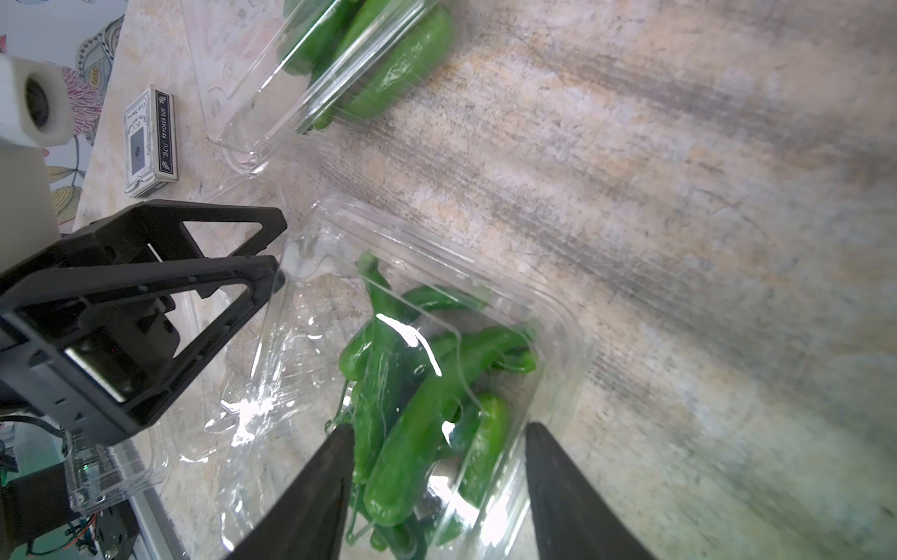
In the wrist view, the vertical jog that puts the tool tip in line with the thicker pepper at pixel (397,481) is 4.2 cm down.
The lateral shift required before the jaws line up with the container at pixel (319,310) is 8.6 cm left.
To line the gripper up with the thicker pepper at pixel (397,481), it needs to move 1.7 cm left.
Measured from the camera, the thicker pepper at pixel (397,481) is 12.8 cm away.
